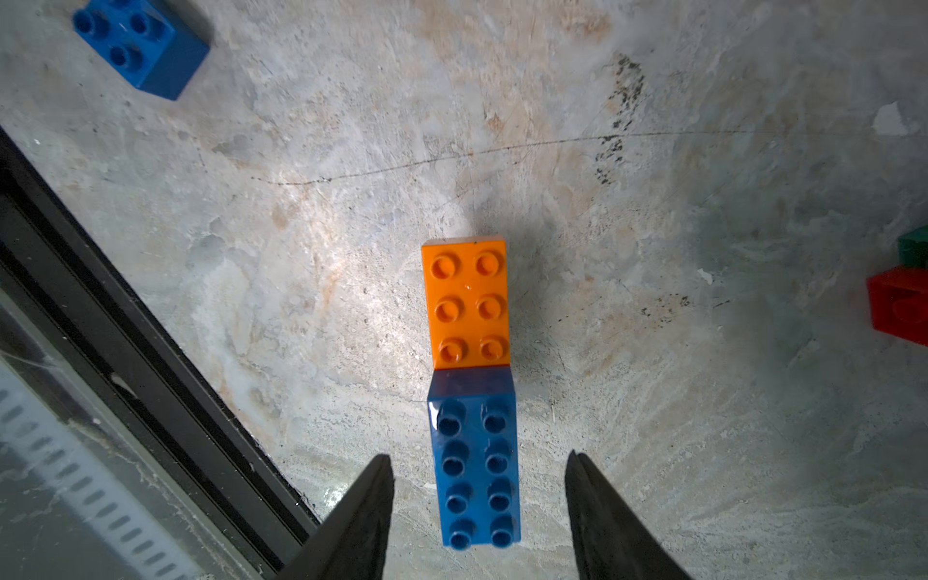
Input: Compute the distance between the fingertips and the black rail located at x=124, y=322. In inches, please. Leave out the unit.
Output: 8.8
